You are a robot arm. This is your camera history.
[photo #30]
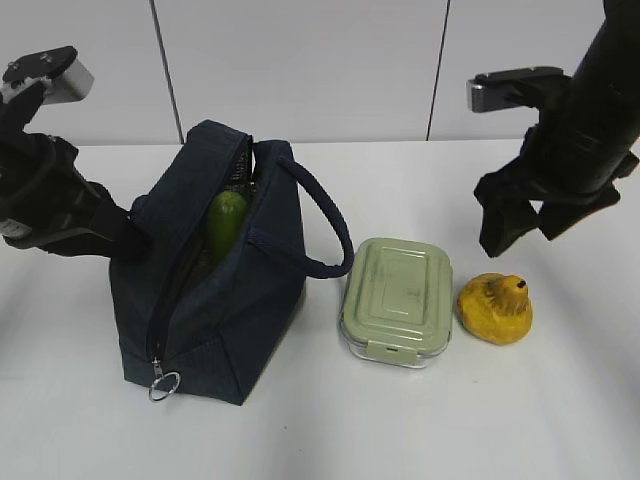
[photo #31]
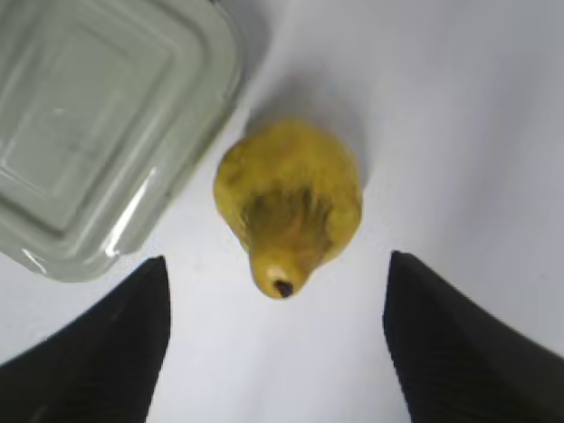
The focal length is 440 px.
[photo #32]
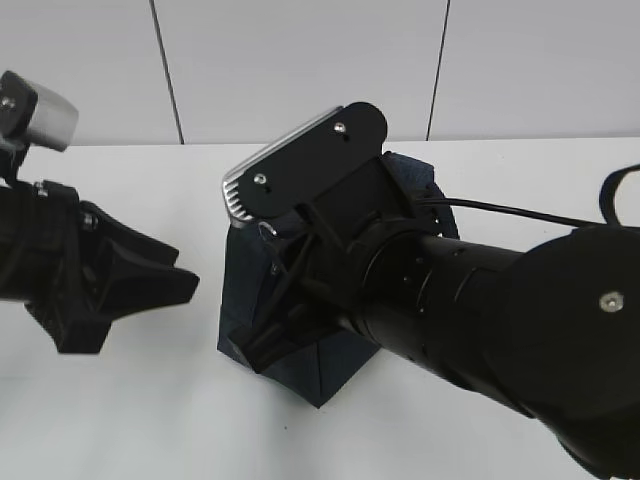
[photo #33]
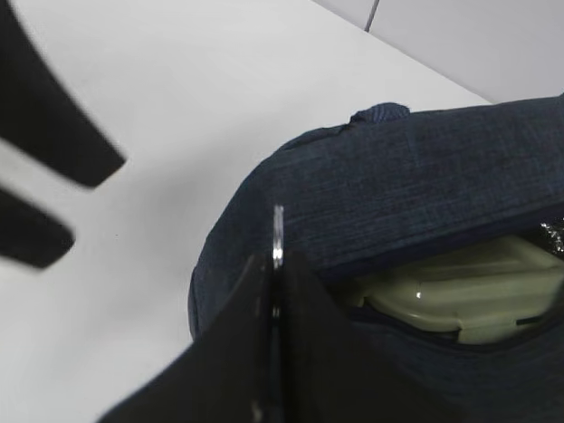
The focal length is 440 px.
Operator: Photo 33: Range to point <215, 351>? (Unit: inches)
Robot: 3.0
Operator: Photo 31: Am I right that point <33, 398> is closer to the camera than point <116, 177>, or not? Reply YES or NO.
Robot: YES.
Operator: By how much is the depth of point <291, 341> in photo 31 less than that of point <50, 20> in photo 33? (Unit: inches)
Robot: 10.3
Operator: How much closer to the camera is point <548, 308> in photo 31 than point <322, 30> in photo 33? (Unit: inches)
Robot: 12.6
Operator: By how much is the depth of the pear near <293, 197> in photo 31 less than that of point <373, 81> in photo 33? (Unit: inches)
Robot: 13.1
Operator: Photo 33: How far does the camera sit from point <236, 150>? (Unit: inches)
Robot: 16.7
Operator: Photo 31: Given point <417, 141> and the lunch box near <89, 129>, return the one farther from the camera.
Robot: point <417, 141>
